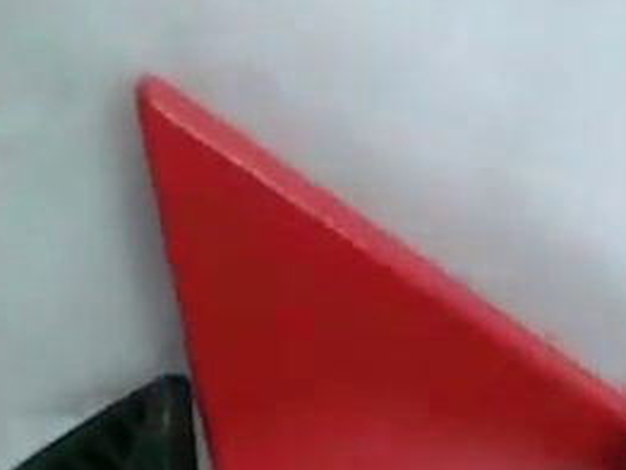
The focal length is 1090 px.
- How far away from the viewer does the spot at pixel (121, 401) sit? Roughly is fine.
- around 12 centimetres
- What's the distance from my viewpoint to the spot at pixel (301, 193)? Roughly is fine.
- around 11 centimetres
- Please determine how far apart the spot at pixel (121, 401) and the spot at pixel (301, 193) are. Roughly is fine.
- around 3 centimetres
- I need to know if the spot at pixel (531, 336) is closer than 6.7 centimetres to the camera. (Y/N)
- N
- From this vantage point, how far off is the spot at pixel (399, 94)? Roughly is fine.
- around 11 centimetres
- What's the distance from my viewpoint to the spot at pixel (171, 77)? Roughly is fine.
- around 11 centimetres
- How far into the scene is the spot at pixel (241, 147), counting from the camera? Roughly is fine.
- around 11 centimetres
